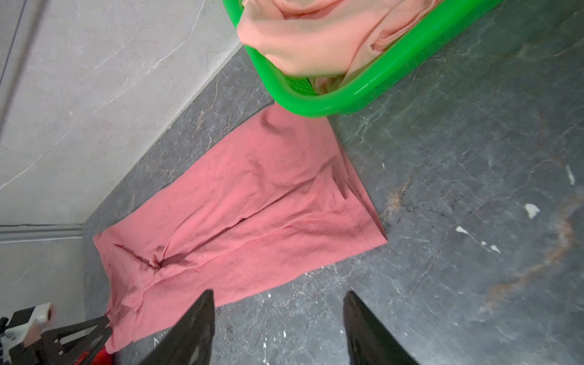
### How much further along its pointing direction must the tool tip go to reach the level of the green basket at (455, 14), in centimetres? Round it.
approx. 9 cm

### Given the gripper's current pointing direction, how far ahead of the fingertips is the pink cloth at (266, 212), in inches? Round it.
approx. 7 in

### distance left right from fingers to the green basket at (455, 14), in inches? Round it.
4 in right

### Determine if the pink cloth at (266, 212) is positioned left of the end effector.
yep

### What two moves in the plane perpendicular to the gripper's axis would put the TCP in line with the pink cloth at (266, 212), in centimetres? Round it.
2 cm left, 7 cm down

